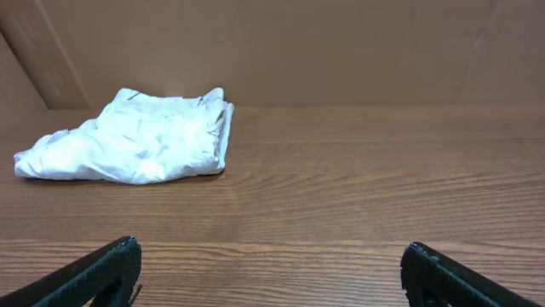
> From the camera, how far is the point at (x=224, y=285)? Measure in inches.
9.9
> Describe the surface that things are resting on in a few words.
A brown wood-grain surface
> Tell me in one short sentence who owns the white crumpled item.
I can't tell who owns it from the photo.
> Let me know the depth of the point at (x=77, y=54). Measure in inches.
21.8
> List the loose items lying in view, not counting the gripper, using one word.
Cloth
